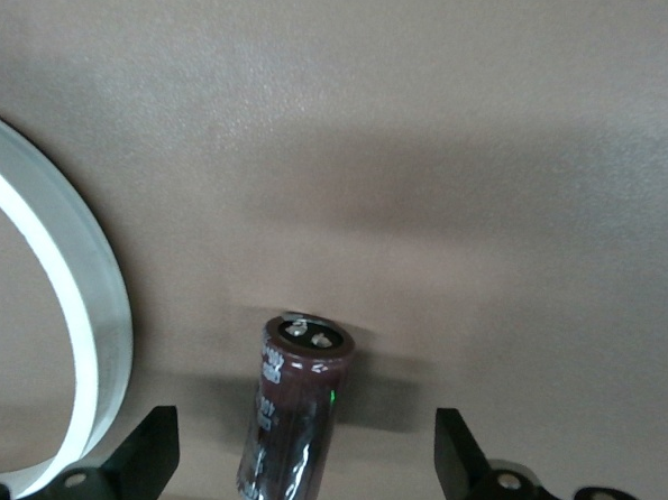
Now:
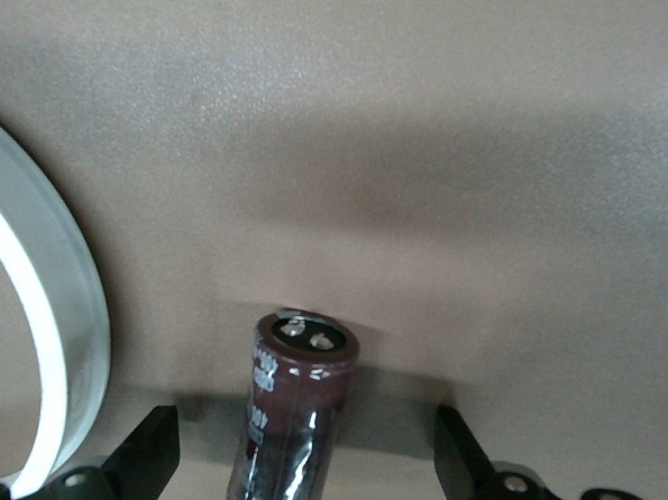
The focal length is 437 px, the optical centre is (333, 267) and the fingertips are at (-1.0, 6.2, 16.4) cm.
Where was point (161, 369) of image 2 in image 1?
[177, 366]
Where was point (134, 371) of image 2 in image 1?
[153, 368]
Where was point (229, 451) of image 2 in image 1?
[241, 436]
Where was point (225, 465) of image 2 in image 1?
[235, 452]
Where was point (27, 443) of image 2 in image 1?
[61, 430]
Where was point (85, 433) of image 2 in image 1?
[109, 423]
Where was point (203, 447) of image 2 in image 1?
[218, 433]
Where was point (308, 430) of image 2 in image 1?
[310, 418]
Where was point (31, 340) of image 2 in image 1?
[69, 339]
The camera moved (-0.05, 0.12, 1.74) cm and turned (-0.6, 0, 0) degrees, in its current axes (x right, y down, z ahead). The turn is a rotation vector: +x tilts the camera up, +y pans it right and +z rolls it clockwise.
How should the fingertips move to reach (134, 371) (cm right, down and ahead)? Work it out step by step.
In image 1: (153, 368)
Lens distortion: small
With the camera's turn undone = (153, 368) rotated by (0.6, 0, 0) degrees = (153, 363)
Shift in x = 153 - 134 = 19 px
Pixels from centre = 153 - 333 = -180 px
Depth = (focal length × move right - pixels from centre × move ahead) / shift = (437 × (-0.05) - (-180) × 1.74) / 19 = (-21.85 - (-313.2)) / 19 = 291.35 / 19 = 15.3 cm
Right of the camera = (x - centre x) × depth / focal length = (134 - 333) × 15.3 / 437 = -7.0 cm
Down from the camera = (y - centre y) × depth / focal length = (371 - 267) × 15.3 / 437 = 3.6 cm
Offset = (right, down, depth) - fingertips = (-7.0, 3.6, 15.3) - (-1.0, 6.2, 16.4) = (-6.0, -2.6, -1.1) cm
If I closed now, would that point be between the fingertips? no
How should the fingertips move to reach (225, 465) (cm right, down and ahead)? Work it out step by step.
In image 1: (235, 452)
Lens distortion: small
With the camera's turn undone = (235, 452) rotated by (0.6, 0, 0) degrees = (235, 447)
Shift in y = 447 - 465 = -18 px
Pixels from centre = 447 - 267 = 180 px
Depth = (focal length × move down - pixels from centre × move ahead) / shift = (437 × 0.12 - 180 × 1.74) / (-18) = (52.44 - 313.2) / (-18) = -260.76 / (-18) = 14.5 cm
Right of the camera = (x - centre x) × depth / focal length = (225 - 333) × 14.5 / 437 = -3.6 cm
Down from the camera = (y - centre y) × depth / focal length = (465 - 267) × 14.5 / 437 = 6.6 cm
Offset = (right, down, depth) - fingertips = (-3.6, 6.6, 14.5) - (-1.0, 6.2, 16.4) = (-2.6, 0.4, -1.9) cm
If I closed now, would that point be between the fingertips? maybe
